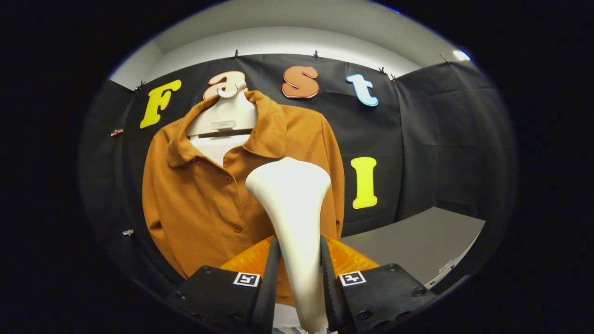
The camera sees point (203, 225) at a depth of 0.210 metres.
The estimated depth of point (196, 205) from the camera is 0.209 metres.
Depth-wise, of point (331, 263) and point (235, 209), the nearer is point (331, 263).
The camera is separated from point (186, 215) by 0.202 metres.
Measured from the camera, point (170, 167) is 0.199 metres away.
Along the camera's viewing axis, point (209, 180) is 0.211 metres out.
